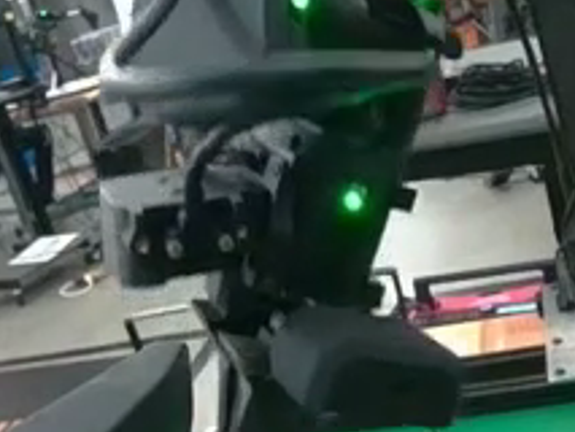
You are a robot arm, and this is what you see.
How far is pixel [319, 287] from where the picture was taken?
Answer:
33.9cm
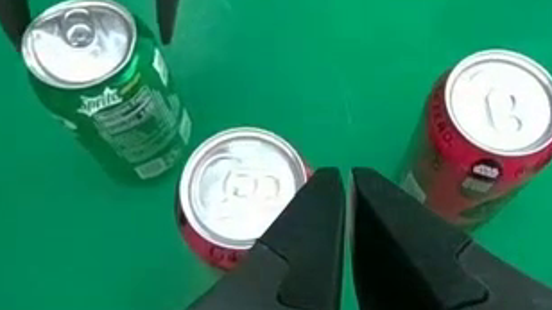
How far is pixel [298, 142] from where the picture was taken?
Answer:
39.0cm
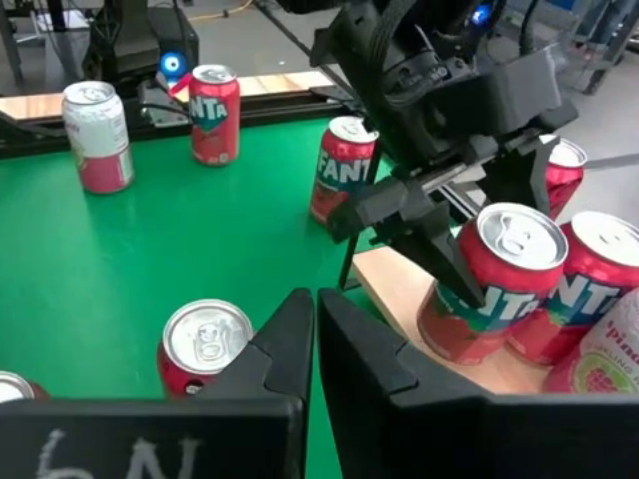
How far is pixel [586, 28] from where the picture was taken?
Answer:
298.6cm
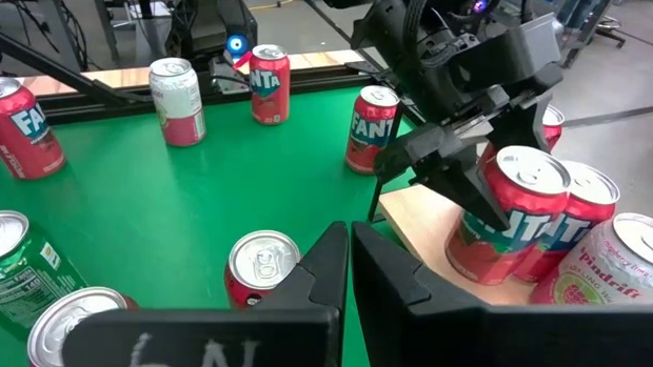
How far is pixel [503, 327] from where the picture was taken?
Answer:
3.6cm
